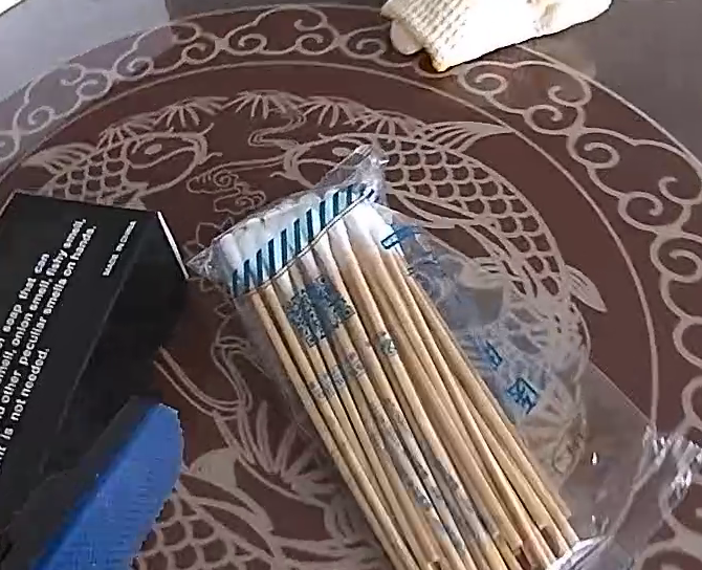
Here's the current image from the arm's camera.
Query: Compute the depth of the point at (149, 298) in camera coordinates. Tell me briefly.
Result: Roughly 17.6cm from the viewpoint.
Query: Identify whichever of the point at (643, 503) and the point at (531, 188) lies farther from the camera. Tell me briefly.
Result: The point at (531, 188), I'd say.
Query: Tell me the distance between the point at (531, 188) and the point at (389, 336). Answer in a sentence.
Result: That's roughly 9.0cm.
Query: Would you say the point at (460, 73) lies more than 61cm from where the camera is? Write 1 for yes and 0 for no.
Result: 0
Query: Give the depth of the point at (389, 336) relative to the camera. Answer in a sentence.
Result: The camera is 15.8cm from the point at (389, 336).
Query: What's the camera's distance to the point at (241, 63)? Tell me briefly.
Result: Roughly 27.5cm.
